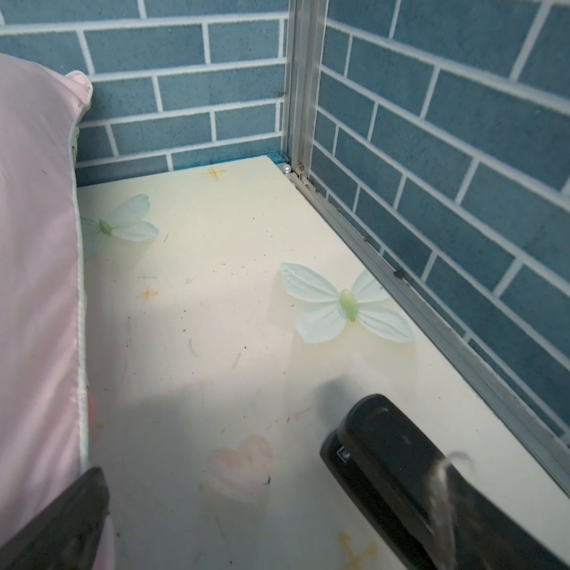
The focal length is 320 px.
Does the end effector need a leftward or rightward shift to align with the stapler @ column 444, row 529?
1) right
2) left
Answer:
1) right
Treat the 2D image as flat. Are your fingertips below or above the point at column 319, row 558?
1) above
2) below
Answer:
1) above
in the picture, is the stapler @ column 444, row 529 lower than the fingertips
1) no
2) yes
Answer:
2) yes
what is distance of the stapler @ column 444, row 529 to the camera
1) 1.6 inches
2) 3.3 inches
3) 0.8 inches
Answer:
2) 3.3 inches
